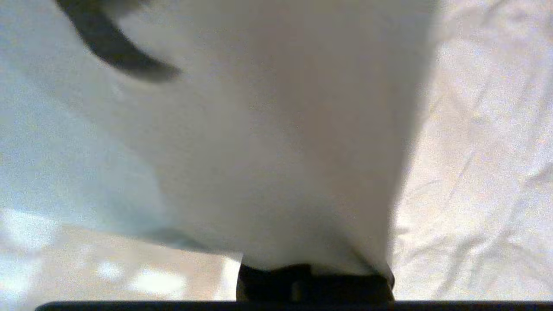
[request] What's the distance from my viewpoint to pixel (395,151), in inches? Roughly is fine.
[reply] 9
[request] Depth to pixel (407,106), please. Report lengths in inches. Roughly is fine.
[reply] 9
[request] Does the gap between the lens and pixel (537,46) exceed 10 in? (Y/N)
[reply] Y
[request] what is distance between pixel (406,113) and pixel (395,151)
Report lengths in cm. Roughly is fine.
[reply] 4
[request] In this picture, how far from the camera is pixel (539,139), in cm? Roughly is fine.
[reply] 32
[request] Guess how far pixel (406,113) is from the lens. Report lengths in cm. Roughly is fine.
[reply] 24
